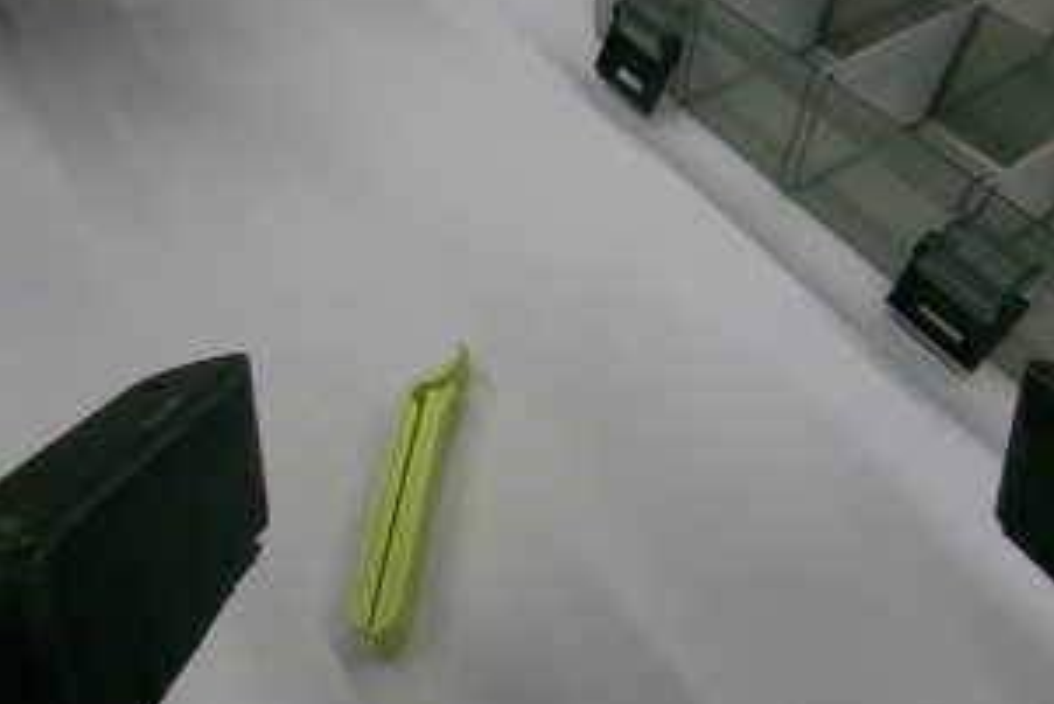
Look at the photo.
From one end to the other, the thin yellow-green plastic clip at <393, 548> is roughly 0.06 m.
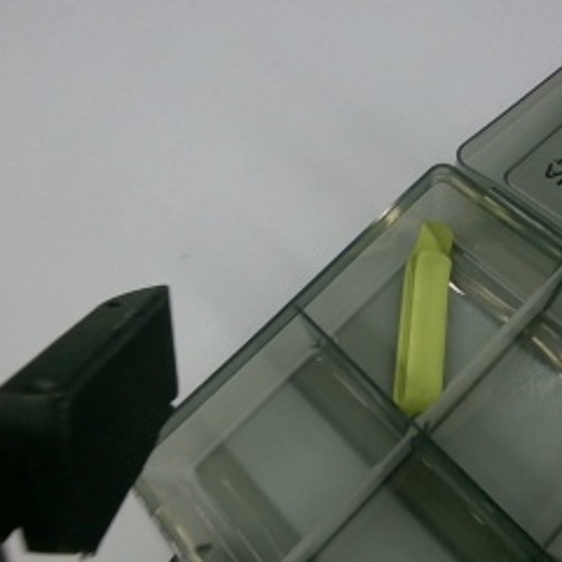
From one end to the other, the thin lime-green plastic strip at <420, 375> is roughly 0.07 m.
